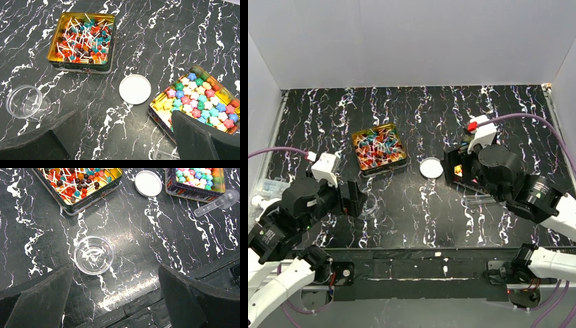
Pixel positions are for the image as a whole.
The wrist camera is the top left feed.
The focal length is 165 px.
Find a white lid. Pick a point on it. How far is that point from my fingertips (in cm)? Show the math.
Where the fingertips would meet: pixel (126, 113), depth ≈ 14.9 cm
White lid: pixel (135, 89), depth ≈ 45.1 cm
Ahead = object depth − fingertip depth = 45.1 − 14.9 = 30.2 cm
Right of the fingertips ≈ 2.1 cm
Down from the fingertips ≈ -2.8 cm
Distance = √(ahead² + right² + down²) = √(30.2² + 2.1² + (-2.8)²) = 30.4 cm
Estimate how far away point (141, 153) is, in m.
0.395
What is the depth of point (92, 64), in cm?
42.4
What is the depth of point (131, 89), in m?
0.452
